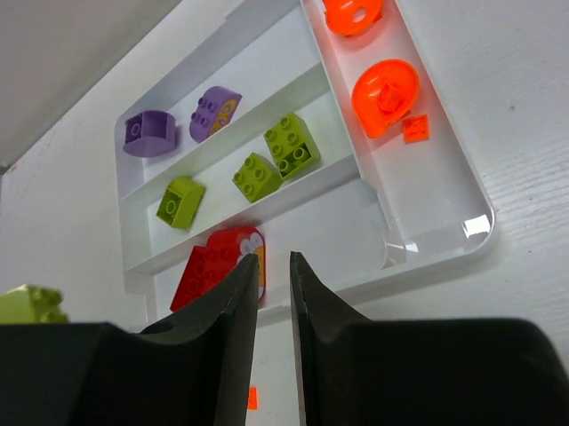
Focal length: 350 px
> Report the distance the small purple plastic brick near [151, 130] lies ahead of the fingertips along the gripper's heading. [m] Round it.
0.22 metres
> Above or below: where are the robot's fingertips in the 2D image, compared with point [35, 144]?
Below
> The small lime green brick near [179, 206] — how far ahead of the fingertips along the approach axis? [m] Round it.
0.14 metres
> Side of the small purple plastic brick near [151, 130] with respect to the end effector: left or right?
Left
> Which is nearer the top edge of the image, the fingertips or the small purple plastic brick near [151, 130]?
The small purple plastic brick near [151, 130]
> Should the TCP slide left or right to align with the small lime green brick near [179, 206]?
Left
